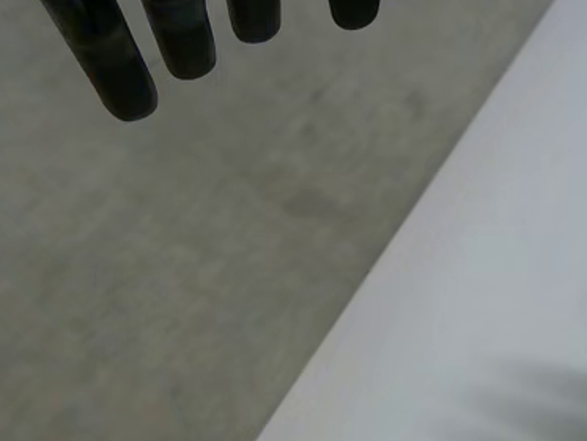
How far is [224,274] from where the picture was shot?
0.665m

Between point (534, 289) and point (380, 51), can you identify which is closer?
point (534, 289)

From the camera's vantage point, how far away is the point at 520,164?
0.521 m

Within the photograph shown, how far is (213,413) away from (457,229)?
319 millimetres

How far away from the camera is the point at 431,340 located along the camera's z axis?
0.446 m

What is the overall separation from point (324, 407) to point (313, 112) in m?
0.328

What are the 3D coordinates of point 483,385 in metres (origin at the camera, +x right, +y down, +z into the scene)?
(0.112, 0.097, 0.351)

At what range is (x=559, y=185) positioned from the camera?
1.418 ft

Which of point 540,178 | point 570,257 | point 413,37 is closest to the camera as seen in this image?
point 570,257

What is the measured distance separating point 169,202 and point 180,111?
0.096 meters

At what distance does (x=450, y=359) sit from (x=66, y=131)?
441 mm

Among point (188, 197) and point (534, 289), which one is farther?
point (188, 197)

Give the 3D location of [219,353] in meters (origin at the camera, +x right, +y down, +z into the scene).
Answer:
(-0.077, 0.140, 0.657)

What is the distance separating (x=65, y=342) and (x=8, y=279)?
79mm

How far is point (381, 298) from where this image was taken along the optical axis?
1.977 ft

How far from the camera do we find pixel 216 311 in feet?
2.165

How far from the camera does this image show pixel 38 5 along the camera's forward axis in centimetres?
64.3

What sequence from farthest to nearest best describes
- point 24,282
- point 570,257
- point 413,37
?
1. point 413,37
2. point 24,282
3. point 570,257

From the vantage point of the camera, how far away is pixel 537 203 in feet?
1.455

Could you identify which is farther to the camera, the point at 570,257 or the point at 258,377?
the point at 258,377

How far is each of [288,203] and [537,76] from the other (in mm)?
301

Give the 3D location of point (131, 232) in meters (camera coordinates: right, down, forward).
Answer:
(-0.161, 0.013, 0.646)

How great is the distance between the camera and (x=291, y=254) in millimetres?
685
